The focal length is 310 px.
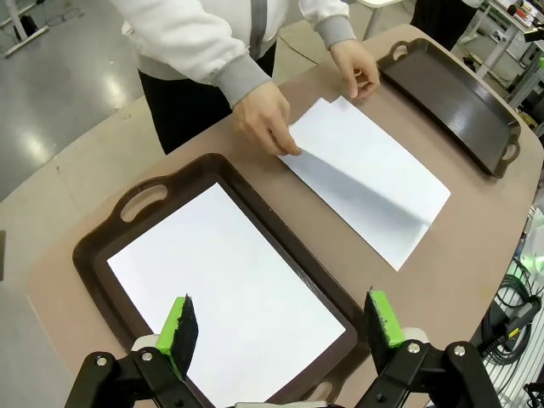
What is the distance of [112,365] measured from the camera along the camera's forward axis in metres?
0.082

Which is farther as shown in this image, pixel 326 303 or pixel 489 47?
pixel 489 47

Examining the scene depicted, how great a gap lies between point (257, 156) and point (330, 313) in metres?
0.277

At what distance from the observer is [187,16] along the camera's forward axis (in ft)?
1.209

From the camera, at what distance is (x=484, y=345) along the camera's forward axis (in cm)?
53.9

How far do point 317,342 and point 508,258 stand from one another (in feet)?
1.451

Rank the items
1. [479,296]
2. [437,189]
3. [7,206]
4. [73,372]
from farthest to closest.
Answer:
[7,206] → [437,189] → [479,296] → [73,372]

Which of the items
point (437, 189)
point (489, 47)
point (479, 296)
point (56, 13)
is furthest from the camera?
point (489, 47)

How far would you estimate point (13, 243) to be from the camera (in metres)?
1.214

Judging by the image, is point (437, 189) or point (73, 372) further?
point (437, 189)

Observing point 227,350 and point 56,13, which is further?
point 56,13

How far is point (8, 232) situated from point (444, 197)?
1.912m

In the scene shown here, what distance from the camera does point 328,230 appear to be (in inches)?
18.62

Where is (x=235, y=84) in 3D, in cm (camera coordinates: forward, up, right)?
(41.4, 17.4, -5.1)

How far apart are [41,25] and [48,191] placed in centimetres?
197.2

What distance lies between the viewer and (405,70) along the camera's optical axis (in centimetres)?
66.2

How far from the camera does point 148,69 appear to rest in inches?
22.31

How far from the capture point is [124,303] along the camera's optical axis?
391mm

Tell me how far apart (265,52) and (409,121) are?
0.358m

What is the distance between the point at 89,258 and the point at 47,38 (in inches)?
107.04

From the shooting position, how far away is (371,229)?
482 millimetres

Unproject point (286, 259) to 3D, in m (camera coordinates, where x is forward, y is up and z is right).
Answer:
(0.443, -0.078, 0.022)

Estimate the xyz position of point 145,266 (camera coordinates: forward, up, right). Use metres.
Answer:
(0.416, -0.088, -0.182)
